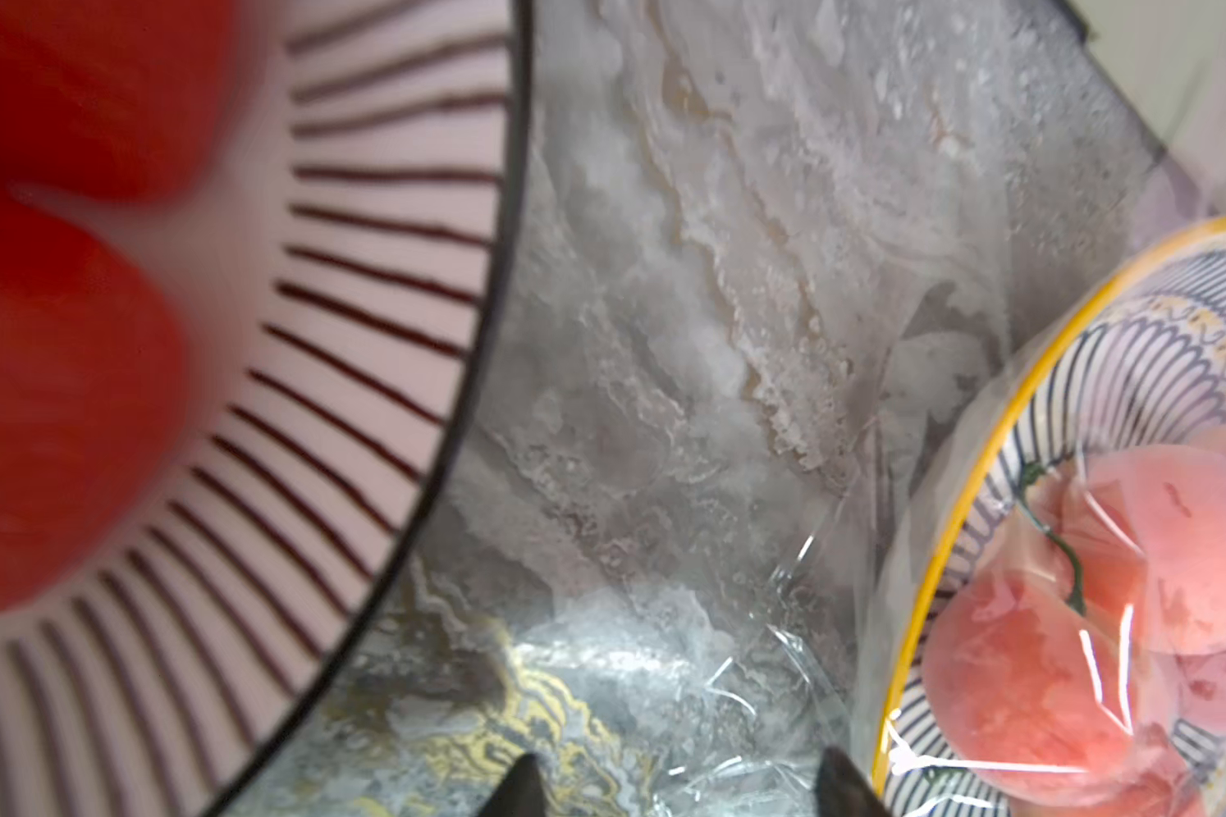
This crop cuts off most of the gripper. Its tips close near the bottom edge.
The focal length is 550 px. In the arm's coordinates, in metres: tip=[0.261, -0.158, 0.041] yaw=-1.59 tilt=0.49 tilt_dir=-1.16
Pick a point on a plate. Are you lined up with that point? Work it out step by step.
Plate: pixel (94, 712)
Spot straight below the gripper: (624, 676)
Offset right in the image ≈ -0.069 m
Offset up in the image ≈ 0.035 m, after correcting for the viewing angle (in raw pixels, the point is below the landing spot)
Image right, in the arm's axes = (cos(yaw), sin(yaw)) = (cos(-1.59), sin(-1.59)) = (-0.019, -1.000)
Image up, in the arm's axes = (-sin(yaw), cos(yaw)) = (1.000, -0.019)
Move = offset right × image right + offset up × image up = -0.069 × (-0.019, -1.000) + 0.035 × (1.000, -0.019) = (0.036, 0.068) m
New position = tip + move = (0.261, -0.158) + (0.036, 0.068) = (0.297, -0.090) m
Distance to move = √(0.036² + 0.068²) = 0.077 m
Lined up (within 0.02 m)? 0.077 ≥ 0.02, so no
